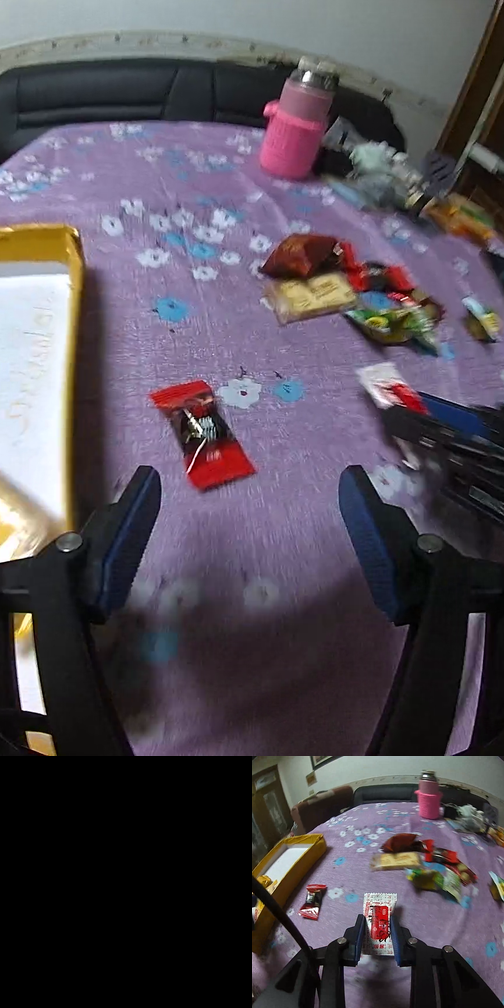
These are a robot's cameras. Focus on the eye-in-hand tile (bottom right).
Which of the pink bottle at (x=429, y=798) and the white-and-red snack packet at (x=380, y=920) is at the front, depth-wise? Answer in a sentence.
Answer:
Comparing the pink bottle at (x=429, y=798) and the white-and-red snack packet at (x=380, y=920), the smaller distance from the camera belongs to the white-and-red snack packet.
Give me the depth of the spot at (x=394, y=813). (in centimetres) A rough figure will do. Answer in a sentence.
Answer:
The distance between the lens and the spot at (x=394, y=813) is 40 centimetres.
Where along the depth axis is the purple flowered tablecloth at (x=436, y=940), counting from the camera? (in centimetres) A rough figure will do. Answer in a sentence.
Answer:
The camera is separated from the purple flowered tablecloth at (x=436, y=940) by 11 centimetres.
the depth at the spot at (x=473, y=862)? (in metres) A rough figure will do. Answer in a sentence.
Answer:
Seen from the camera, the spot at (x=473, y=862) lies at a depth of 0.18 metres.
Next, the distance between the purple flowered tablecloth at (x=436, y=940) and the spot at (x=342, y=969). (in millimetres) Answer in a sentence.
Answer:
The real-world distance between the purple flowered tablecloth at (x=436, y=940) and the spot at (x=342, y=969) is approximately 107 millimetres.
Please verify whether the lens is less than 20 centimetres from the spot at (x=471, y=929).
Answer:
Yes
